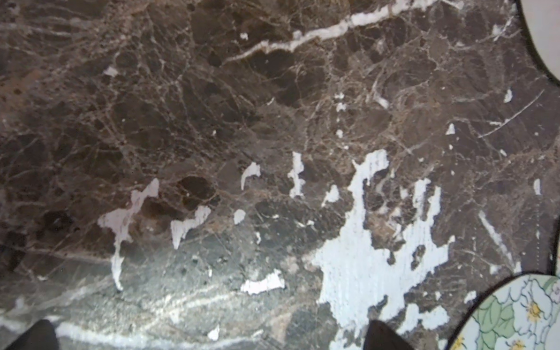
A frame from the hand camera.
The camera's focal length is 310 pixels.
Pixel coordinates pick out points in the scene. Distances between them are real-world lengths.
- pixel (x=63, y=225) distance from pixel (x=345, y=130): 0.134m.
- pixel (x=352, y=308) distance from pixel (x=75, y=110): 0.166m.
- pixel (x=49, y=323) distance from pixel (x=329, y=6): 0.162m.
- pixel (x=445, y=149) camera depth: 0.207m.
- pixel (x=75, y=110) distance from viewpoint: 0.101m.
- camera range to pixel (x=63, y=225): 0.104m.
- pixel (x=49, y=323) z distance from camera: 0.082m.
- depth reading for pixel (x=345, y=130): 0.168m.
